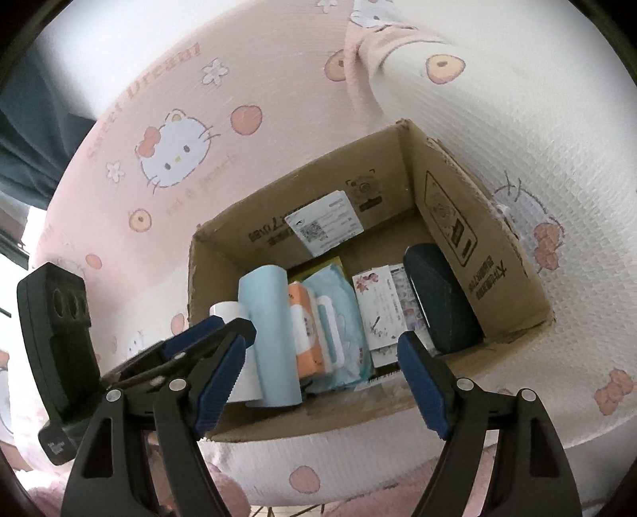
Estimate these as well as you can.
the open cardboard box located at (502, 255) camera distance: 15 cm.
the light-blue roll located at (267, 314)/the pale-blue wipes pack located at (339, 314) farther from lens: The pale-blue wipes pack.
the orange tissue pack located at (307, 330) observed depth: 25 cm.
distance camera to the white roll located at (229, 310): 23 cm.
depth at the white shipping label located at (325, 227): 31 cm.
